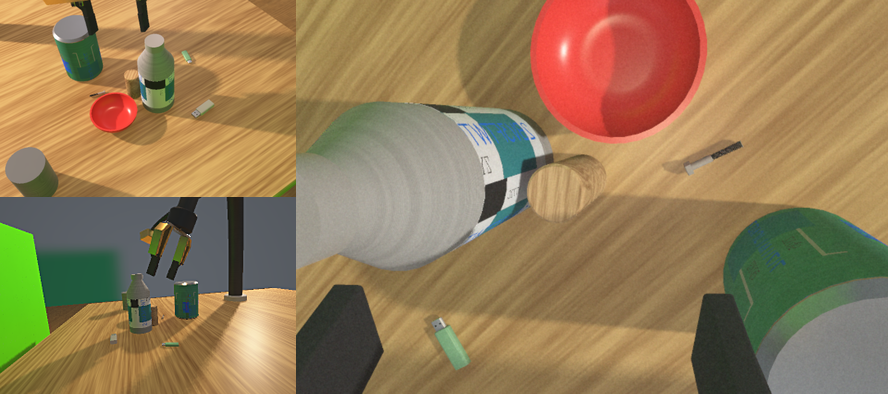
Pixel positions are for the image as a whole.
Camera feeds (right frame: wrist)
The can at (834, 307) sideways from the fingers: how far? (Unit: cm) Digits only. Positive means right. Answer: +8.2
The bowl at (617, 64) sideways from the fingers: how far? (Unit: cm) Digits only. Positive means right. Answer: +2.6
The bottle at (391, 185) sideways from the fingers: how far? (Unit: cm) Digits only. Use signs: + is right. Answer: -4.5
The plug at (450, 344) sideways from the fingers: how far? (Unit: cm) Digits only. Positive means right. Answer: -7.4
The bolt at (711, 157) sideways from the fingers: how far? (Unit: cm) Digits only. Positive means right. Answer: +7.3
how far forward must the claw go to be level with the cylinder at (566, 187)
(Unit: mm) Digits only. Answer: 83
